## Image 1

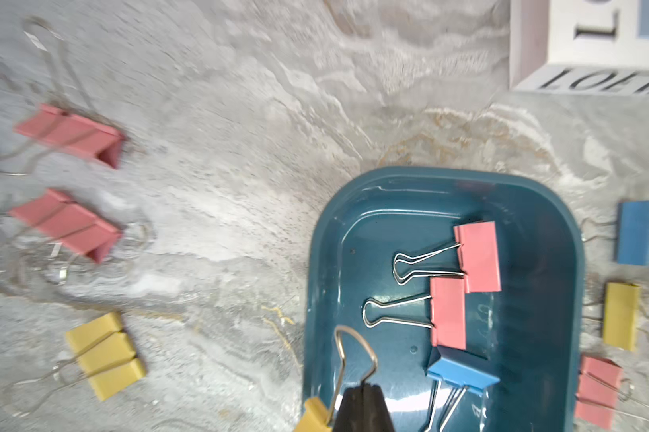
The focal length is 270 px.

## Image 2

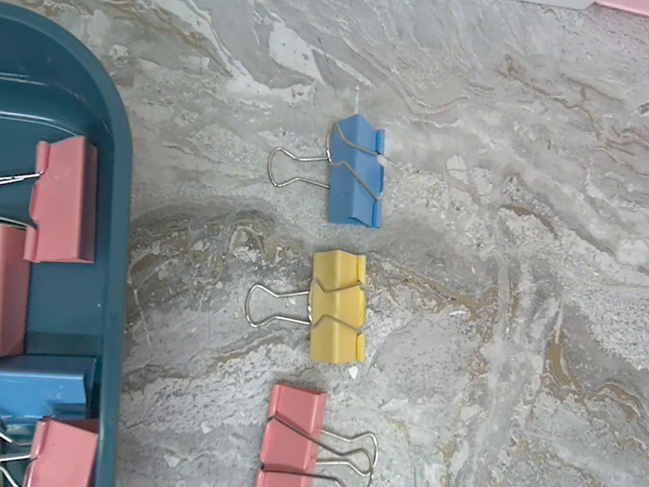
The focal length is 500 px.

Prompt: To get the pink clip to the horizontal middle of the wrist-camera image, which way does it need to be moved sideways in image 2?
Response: right

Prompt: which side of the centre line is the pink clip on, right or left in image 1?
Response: right

